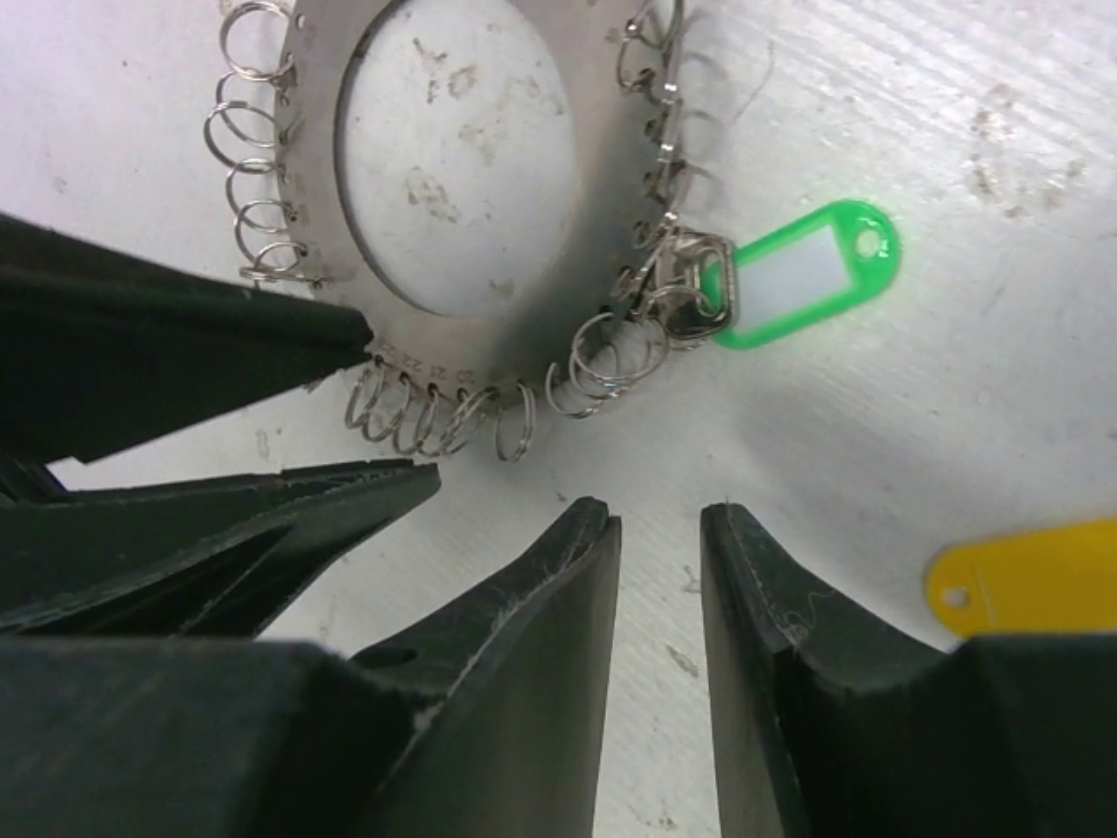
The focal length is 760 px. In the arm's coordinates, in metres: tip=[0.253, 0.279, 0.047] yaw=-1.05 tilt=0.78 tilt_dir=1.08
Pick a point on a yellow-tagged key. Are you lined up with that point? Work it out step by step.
Yellow-tagged key: at (1055, 580)
Spot straight below the gripper: (739, 456)
Gap right in the picture ~ 0.071 m
Gap up in the picture ~ -0.017 m
Picture right, in the arm's axes = (cos(yaw), sin(yaw)) = (cos(-1.05), sin(-1.05)) = (0.498, -0.867)
Picture up, in the arm's axes = (-sin(yaw), cos(yaw)) = (0.867, 0.498)
Move = gap right * picture right + gap up * picture up = 0.071 * (0.498, -0.867) + (-0.017) * (0.867, 0.498) = (0.021, -0.070) m
Goal = tip + move = (0.253, 0.279) + (0.021, -0.070) = (0.274, 0.209) m
Length of the move = sqrt(0.021**2 + (-0.070)**2) = 0.073 m
Lined up (within 0.02 m)? 0.073 >= 0.02, so no
